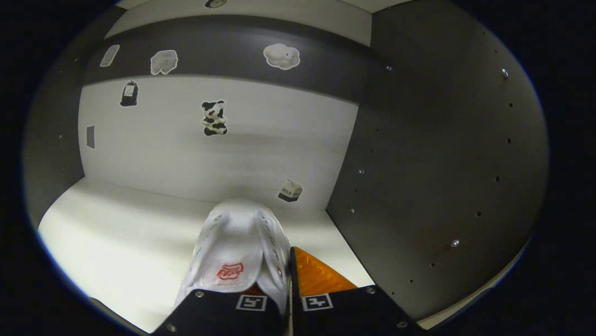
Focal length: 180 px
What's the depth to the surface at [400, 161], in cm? 17.1 centimeters
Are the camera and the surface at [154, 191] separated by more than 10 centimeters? Yes
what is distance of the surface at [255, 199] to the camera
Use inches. 11.0 inches
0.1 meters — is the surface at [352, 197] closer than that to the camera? No
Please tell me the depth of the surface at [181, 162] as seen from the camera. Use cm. 21.7 centimeters
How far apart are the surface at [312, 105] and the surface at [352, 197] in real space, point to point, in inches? 6.2 inches
